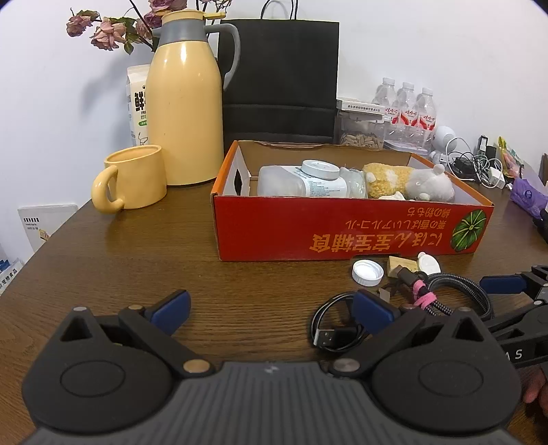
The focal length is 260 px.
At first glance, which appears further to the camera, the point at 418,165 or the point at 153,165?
the point at 418,165

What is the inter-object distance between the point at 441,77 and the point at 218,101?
64.1cm

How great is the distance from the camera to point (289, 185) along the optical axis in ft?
0.788

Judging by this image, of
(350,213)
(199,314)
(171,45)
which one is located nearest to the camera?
(199,314)

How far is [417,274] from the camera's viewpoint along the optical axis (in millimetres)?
210

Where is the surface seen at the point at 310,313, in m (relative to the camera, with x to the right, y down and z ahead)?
(0.030, 0.067, 0.193)

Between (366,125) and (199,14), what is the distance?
402 millimetres

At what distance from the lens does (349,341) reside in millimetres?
157

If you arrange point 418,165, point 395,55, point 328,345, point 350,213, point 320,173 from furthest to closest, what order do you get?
point 395,55 > point 418,165 > point 320,173 > point 350,213 > point 328,345

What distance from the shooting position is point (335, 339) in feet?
0.513

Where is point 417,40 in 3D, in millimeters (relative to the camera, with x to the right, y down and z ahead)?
(403, -521, 477)

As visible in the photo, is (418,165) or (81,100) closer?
(418,165)

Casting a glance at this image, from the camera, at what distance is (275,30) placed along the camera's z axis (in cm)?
41.4

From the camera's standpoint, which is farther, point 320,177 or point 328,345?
point 320,177

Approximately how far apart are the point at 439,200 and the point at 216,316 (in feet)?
0.951

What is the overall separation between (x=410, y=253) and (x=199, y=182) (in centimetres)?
34.2

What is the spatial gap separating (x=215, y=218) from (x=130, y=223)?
0.556 ft

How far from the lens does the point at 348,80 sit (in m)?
0.558

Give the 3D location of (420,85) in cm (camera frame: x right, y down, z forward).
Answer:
(41.5, -40.2, 54.7)

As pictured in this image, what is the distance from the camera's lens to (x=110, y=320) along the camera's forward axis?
0.082 meters

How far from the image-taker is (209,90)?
367 mm

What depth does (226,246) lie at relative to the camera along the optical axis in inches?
9.22

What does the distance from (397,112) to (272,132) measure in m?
0.333
